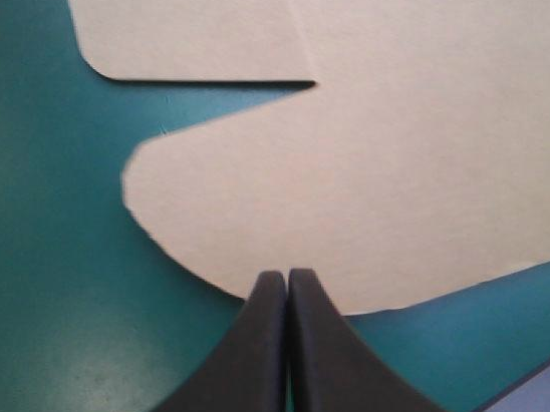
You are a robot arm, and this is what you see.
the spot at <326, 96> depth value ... 22.1cm
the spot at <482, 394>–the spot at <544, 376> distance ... 2.8cm
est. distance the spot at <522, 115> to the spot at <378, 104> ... 6.3cm
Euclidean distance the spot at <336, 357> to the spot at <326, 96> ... 15.9cm
